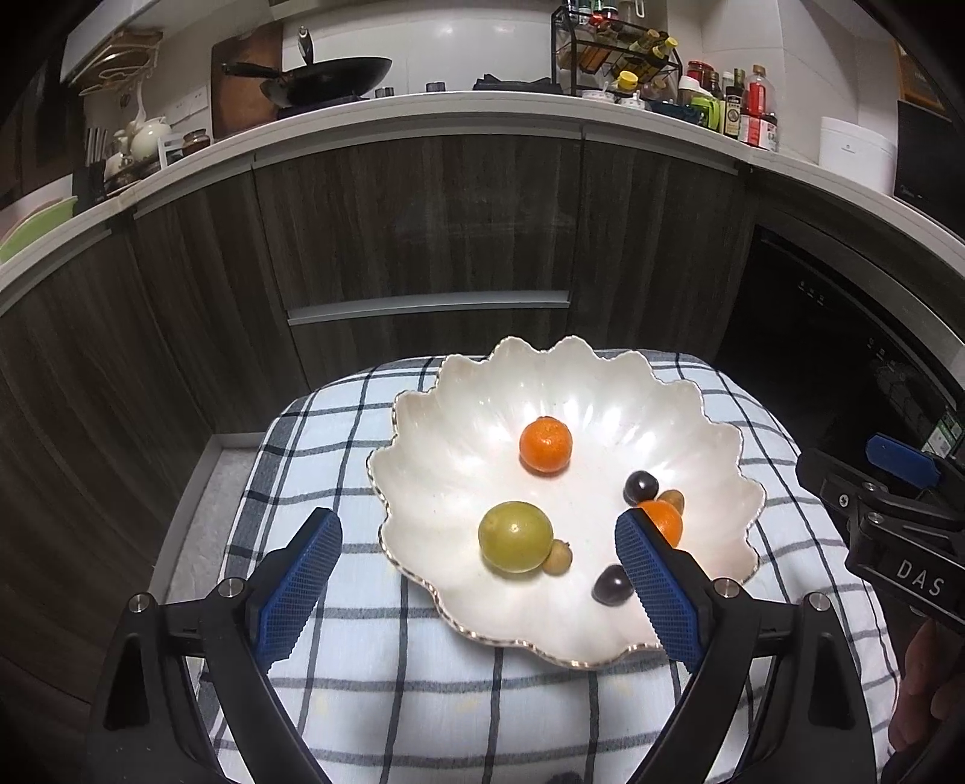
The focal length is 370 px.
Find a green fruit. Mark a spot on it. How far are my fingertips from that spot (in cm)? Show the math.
Where the fingertips would meet: at (476, 508), depth ~ 13.1 cm
Green fruit: at (514, 529), depth ~ 22.1 cm
Forward = object depth - fingertip depth = 22.1 - 13.1 = 9.0 cm
Right of the fingertips ~ 2.3 cm
Down from the fingertips ~ 3.8 cm
Distance = sqrt(forward**2 + right**2 + down**2) = sqrt(9.0**2 + 2.3**2 + 3.8**2) = 10.0 cm
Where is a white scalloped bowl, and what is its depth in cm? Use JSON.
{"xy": [450, 464], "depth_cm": 30.4}
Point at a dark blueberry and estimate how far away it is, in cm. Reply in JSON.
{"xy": [641, 485], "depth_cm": 26.7}
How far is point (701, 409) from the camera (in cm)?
28.4
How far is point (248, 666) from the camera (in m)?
0.046
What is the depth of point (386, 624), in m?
0.215
